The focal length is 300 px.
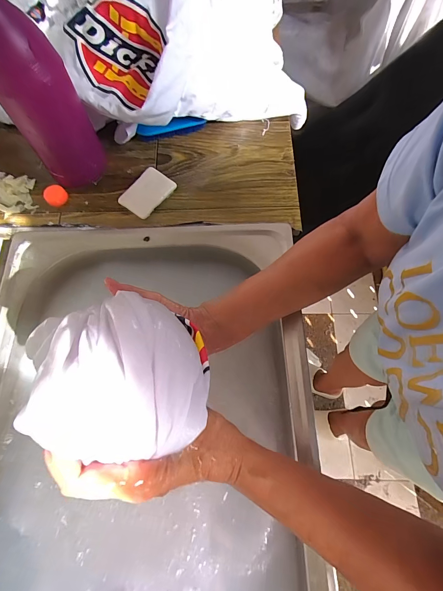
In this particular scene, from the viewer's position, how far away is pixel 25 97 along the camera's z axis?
1.117ft

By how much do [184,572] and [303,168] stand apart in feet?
2.75

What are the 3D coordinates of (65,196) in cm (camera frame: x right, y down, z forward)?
(-23.6, -15.0, 45.4)

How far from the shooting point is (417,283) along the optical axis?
0.707ft

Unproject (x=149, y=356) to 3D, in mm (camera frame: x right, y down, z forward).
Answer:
(-50, 42, 209)

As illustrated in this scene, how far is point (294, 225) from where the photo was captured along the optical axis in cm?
44.1

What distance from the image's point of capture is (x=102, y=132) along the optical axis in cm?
48.7

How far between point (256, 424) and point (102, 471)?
0.25 metres

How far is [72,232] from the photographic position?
1.427 ft

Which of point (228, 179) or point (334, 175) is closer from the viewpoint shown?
point (228, 179)

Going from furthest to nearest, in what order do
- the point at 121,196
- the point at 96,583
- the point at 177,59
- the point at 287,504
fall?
1. the point at 121,196
2. the point at 177,59
3. the point at 96,583
4. the point at 287,504

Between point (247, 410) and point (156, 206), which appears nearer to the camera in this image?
point (247, 410)

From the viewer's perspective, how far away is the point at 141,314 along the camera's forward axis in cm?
24.0

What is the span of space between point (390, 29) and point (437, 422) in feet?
3.78

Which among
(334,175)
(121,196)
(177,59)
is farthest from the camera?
(334,175)

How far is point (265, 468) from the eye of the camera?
22.1cm

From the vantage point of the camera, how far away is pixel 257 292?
1.095 ft

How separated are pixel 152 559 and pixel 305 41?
1.21 m

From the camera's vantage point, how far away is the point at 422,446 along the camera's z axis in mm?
238

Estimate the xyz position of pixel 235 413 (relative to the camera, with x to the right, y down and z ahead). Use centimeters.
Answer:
(1.9, 15.9, 40.1)

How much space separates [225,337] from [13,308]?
11.31 inches

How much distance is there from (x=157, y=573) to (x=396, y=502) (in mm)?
1035

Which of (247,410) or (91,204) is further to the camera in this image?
(91,204)
